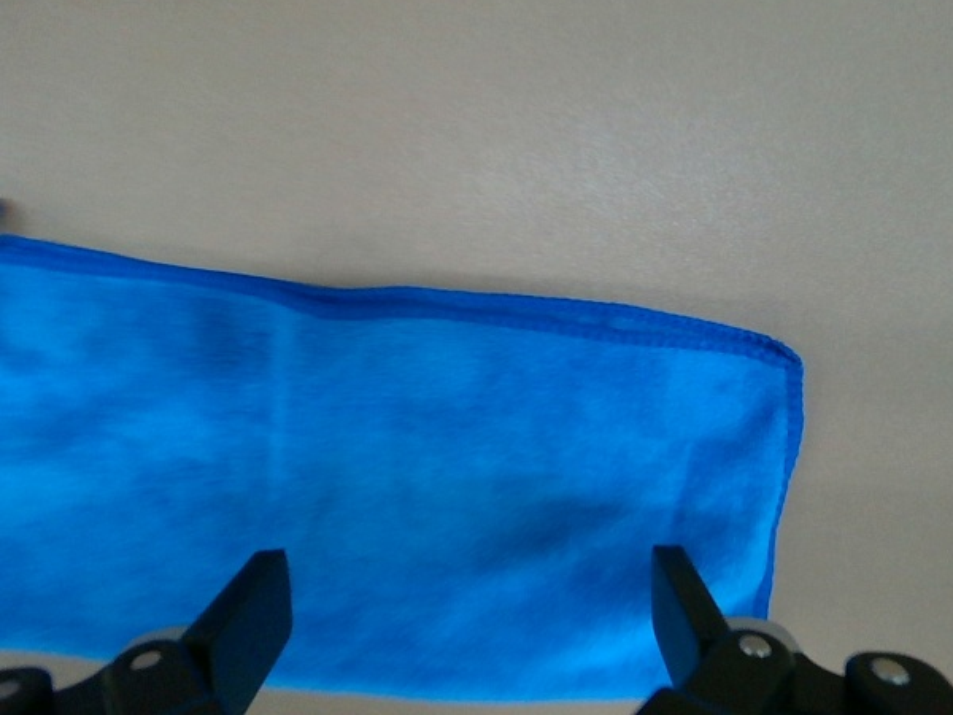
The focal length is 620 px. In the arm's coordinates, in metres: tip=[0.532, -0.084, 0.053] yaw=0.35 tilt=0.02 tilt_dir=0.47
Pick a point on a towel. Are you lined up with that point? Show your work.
Towel: pixel (467, 464)
Spot straight below the gripper: (477, 489)
Offset right in the image ≈ -0.003 m
Offset up in the image ≈ 0.010 m
Image right, in the arm's axes = (cos(yaw), sin(yaw)) = (cos(0.35), sin(0.35)) = (0.939, 0.343)
Image up, in the arm's axes = (-sin(yaw), cos(yaw)) = (-0.343, 0.939)
Move = offset right × image right + offset up × image up = -0.003 × (0.939, 0.343) + 0.010 × (-0.343, 0.939) = (-0.006, 0.008) m
Goal = tip + move = (0.532, -0.084) + (-0.006, 0.008) = (0.526, -0.076) m
Distance to move = √((-0.006)² + 0.008²) = 0.010 m
Lined up (within 0.02 m)? 0.010 < 0.02, so yes
